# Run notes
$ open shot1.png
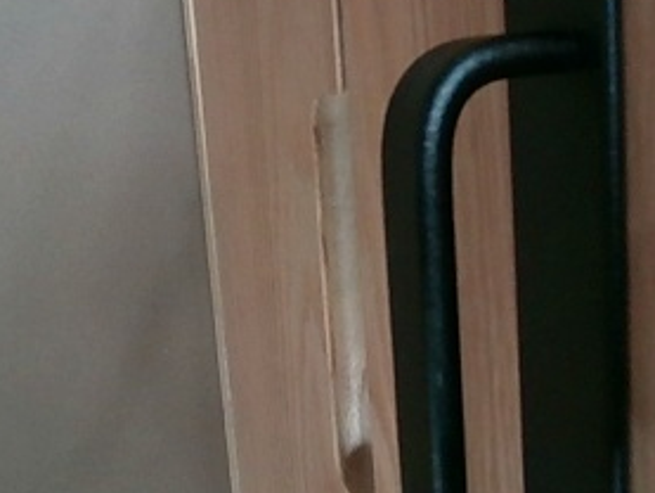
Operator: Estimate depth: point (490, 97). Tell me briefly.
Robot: 17.2 centimetres, roughly.
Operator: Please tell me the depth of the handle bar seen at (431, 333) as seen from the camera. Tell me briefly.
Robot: The camera is 15.1 centimetres from the handle bar seen at (431, 333).
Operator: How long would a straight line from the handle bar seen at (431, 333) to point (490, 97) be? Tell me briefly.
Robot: ~4.9 centimetres
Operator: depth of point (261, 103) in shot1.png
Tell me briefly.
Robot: About 30.8 centimetres.
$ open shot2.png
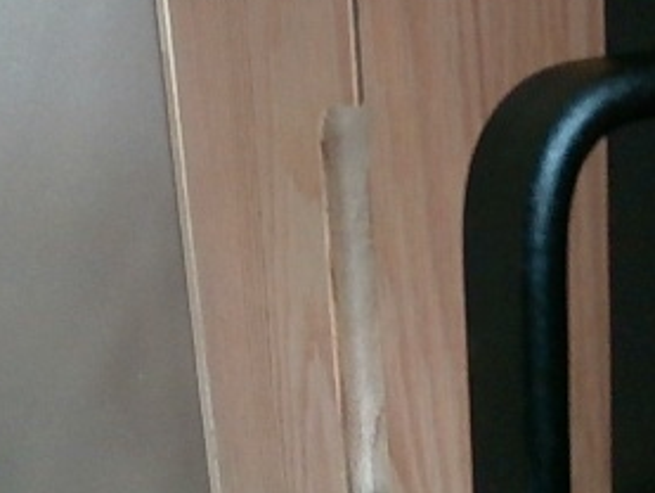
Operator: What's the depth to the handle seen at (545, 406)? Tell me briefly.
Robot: Depth: 11.0 centimetres.
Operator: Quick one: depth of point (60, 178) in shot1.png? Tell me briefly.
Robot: I'd say 37.3 centimetres.
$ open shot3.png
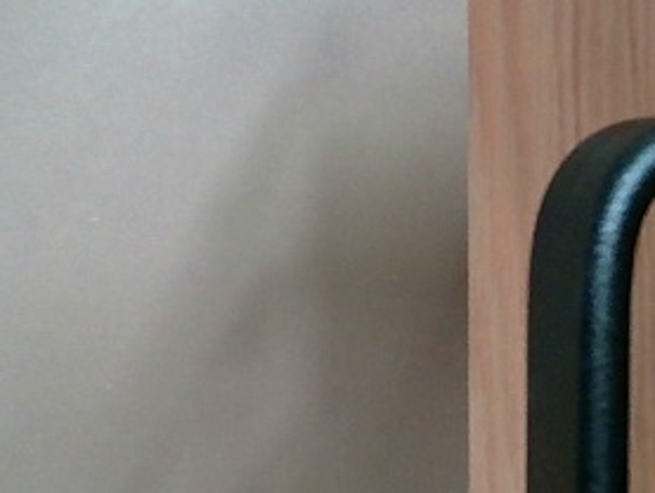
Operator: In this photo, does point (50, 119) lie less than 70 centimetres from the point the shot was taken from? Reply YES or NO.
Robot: YES
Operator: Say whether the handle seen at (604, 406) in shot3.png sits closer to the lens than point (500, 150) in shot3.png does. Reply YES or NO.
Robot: YES
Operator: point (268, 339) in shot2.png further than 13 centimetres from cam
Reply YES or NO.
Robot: YES
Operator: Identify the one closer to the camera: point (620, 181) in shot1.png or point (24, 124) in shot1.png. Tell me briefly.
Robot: Closer: point (620, 181) in shot1.png
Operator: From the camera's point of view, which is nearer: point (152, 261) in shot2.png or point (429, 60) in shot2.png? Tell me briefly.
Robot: Point (429, 60) in shot2.png, by the look of it.
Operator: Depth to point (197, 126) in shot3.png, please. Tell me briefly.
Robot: Point (197, 126) in shot3.png sits about 34.9 centimetres away.
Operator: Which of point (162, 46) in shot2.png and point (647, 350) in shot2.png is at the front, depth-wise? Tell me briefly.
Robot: The closer one is point (647, 350) in shot2.png.
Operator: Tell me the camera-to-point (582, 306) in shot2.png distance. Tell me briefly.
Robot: Approximately 14.7 centimetres.
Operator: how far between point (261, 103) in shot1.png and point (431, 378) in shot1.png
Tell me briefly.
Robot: Around 17.5 centimetres.
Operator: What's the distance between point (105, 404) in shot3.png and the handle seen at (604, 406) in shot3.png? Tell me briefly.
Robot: The distance is about 27.6 centimetres.
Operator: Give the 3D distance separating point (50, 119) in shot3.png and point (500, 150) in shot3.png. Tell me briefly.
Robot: Somewhere around 20.8 centimetres.
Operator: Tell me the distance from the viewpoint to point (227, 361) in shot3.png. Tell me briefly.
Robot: Estimated at 36.0 centimetres.
